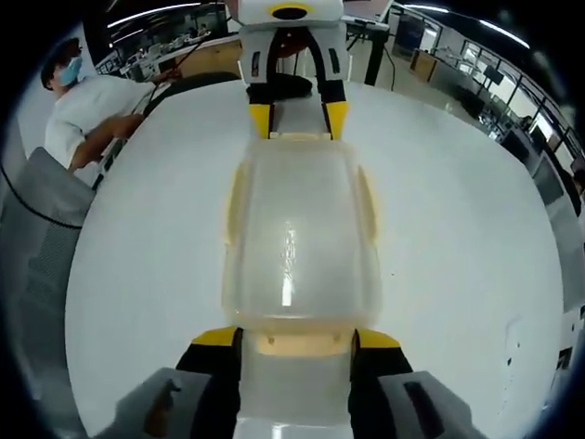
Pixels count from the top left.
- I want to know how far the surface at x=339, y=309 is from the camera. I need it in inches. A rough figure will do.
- Estimated at 5 inches.
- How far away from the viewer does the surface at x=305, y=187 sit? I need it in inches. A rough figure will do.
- Roughly 7 inches.
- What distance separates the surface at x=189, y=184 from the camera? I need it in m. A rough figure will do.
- Estimated at 0.18 metres.
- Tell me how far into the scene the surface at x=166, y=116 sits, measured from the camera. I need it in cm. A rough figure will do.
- Roughly 26 centimetres from the viewpoint.
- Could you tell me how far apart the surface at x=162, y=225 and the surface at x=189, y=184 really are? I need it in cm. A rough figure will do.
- Just about 5 centimetres.
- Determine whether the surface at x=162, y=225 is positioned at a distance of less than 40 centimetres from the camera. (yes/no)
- Yes.
